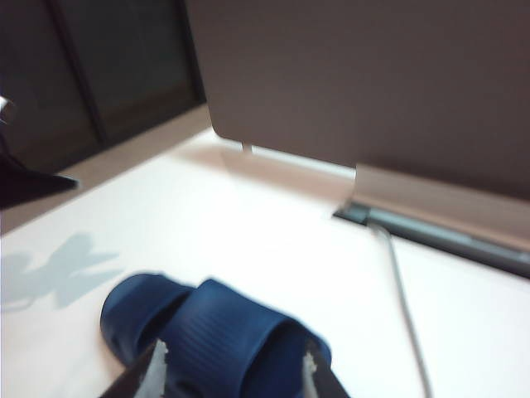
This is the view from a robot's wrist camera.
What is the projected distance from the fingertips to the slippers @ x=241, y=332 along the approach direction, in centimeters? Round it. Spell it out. Seventeen centimetres
